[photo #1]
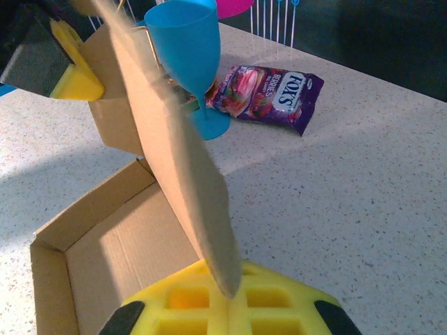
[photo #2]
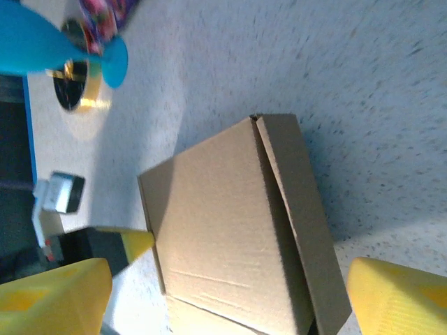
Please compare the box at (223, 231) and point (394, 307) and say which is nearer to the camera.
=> Point (394, 307).
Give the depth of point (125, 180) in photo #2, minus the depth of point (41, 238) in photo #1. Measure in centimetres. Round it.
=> 13 cm.
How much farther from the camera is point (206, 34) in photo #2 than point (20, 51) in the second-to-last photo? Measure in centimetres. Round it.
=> 9 cm.
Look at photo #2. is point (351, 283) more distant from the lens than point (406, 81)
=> No.
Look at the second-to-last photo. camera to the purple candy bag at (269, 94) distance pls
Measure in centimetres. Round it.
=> 40 cm.
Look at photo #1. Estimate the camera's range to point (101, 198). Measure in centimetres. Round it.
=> 30 cm.
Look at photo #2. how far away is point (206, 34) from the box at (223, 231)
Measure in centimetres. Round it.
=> 21 cm.
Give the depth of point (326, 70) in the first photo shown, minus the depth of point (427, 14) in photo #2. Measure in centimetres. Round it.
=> 31 cm.
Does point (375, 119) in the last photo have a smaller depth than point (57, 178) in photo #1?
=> Yes.
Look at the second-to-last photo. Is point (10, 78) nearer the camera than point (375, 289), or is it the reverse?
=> Point (10, 78).
